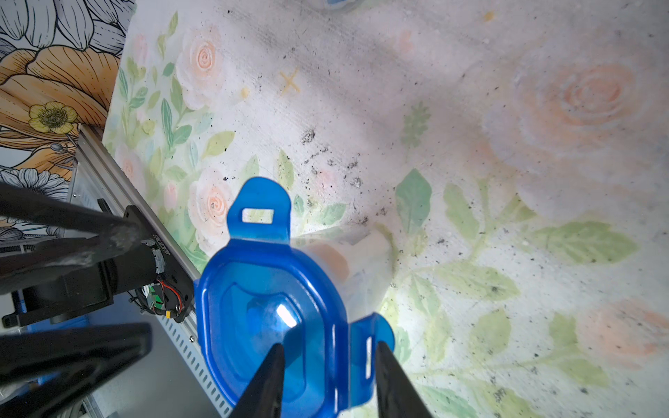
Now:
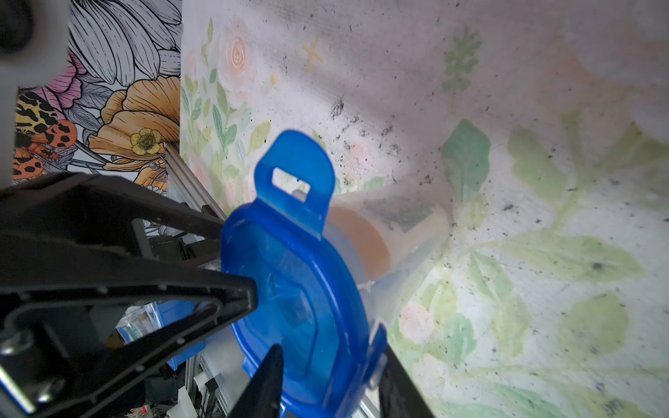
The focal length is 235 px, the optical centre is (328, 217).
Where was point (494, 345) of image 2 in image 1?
[424, 353]
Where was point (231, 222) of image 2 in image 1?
moved
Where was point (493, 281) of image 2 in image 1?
[426, 299]
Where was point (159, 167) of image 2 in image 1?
[66, 151]
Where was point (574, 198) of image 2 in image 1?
[482, 239]
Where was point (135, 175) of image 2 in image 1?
[26, 154]
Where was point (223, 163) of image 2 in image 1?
[166, 162]
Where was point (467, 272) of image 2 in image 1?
[408, 291]
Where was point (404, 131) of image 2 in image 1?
[367, 168]
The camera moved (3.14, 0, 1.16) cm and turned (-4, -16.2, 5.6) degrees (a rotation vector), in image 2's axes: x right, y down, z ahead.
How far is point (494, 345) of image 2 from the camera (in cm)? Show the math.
Same point in image 1: (424, 353)
Lens distortion: small, but non-square pixels can throw off triangulation
Estimated depth ~ 18.3 cm
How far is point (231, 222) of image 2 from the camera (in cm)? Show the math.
Same point in image 1: it moved, so can't triangulate
Estimated depth ~ 10.5 cm
